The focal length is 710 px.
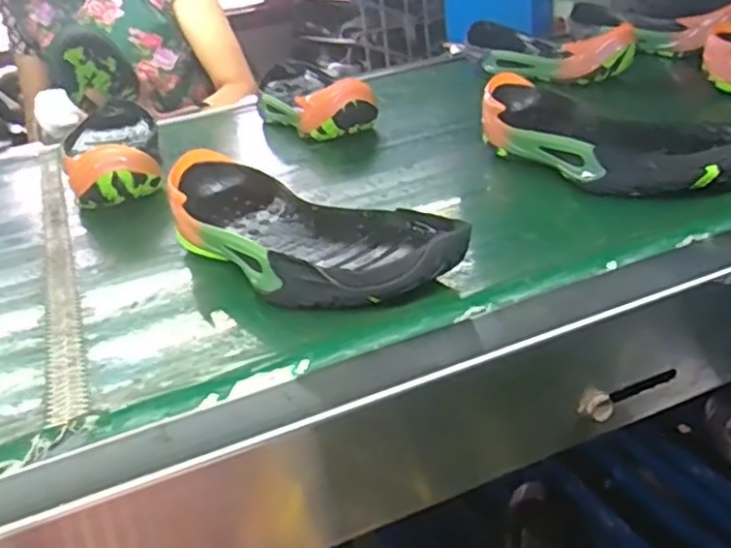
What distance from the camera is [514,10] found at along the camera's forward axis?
1.25 meters

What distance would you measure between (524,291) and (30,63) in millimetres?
1211

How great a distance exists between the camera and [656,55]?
2.990 ft

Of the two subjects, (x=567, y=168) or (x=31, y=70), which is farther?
(x=31, y=70)

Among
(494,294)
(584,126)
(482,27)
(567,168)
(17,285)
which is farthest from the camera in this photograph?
(482,27)

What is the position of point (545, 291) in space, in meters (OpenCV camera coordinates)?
(0.101, 0.010, 0.403)

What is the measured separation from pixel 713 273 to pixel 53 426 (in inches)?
13.92

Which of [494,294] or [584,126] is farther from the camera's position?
[584,126]

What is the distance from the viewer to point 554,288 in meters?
0.41

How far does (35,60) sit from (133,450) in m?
1.21

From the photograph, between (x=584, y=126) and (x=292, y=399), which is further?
(x=584, y=126)

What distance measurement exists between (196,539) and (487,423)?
0.976 ft

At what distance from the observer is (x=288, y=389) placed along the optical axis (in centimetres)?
34.3

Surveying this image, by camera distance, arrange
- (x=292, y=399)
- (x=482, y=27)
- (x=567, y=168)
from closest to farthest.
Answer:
(x=292, y=399) < (x=567, y=168) < (x=482, y=27)

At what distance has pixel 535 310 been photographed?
38.7 cm

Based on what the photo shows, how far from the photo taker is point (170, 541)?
62.8 centimetres

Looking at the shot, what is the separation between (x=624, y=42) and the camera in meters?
0.80

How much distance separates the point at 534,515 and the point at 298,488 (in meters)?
0.23

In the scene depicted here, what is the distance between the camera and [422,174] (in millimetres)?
623

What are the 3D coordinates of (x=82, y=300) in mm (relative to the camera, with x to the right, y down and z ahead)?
(-190, 18, 469)

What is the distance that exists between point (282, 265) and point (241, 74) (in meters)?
0.99

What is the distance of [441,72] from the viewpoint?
3.243 ft

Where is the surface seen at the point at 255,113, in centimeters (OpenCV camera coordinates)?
(-13.4, -19.5, 85.9)
